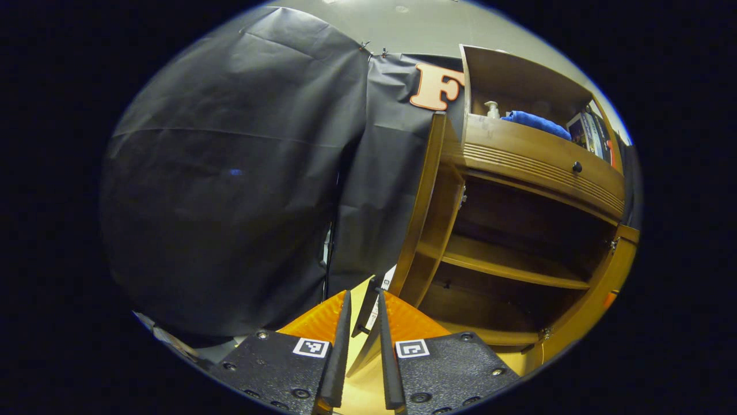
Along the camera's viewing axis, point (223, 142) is 28.6 cm out.
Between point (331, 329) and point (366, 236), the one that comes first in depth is point (331, 329).
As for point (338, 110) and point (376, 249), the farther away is point (376, 249).
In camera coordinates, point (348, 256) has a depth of 74.9 cm.
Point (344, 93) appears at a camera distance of 54.9 cm.
